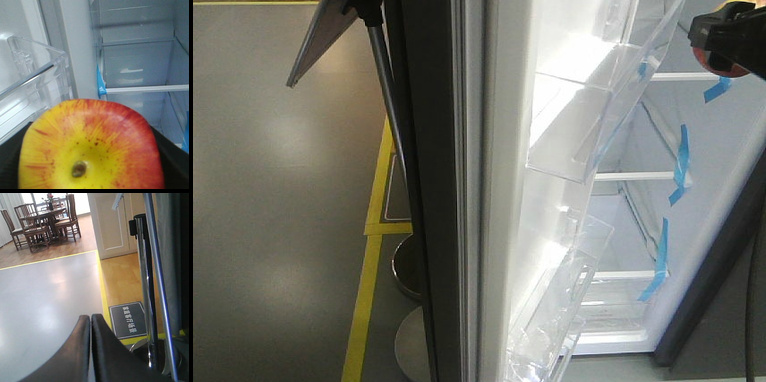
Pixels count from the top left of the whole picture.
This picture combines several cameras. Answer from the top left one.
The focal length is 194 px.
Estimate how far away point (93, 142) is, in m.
0.082
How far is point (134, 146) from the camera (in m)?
0.081
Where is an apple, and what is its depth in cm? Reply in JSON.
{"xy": [90, 145], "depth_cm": 8.2}
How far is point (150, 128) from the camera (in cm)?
9.1
